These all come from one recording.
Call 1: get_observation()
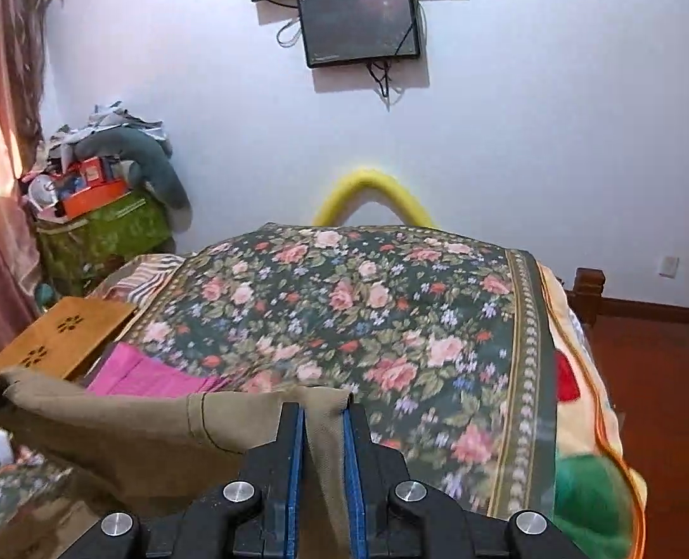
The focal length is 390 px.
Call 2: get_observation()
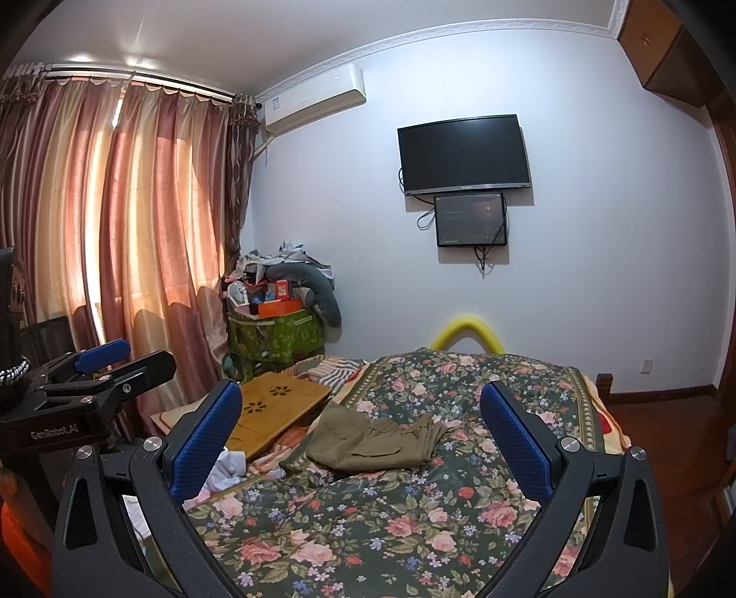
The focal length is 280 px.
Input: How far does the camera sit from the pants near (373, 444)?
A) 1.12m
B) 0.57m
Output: B
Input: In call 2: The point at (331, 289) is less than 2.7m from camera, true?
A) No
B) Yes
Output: B
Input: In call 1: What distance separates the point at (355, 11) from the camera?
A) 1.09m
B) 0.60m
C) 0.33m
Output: A
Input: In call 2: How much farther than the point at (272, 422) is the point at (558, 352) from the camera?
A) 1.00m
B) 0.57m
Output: B
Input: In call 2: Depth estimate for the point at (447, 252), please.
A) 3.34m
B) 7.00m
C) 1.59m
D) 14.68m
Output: C
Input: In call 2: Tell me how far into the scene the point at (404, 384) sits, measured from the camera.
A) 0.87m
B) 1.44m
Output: A
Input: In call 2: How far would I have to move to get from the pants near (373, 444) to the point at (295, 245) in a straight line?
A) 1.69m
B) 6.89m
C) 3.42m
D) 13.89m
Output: A
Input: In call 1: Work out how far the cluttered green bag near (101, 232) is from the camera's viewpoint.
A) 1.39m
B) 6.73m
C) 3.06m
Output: A
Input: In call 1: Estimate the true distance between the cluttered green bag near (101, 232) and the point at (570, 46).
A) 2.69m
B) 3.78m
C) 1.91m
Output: C
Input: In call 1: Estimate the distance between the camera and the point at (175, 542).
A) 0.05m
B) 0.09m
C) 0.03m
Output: A
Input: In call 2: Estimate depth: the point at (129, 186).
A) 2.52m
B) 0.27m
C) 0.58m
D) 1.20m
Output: D
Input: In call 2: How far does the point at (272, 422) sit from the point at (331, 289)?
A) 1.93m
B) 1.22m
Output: B
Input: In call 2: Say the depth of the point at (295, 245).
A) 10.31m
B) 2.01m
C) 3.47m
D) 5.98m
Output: B
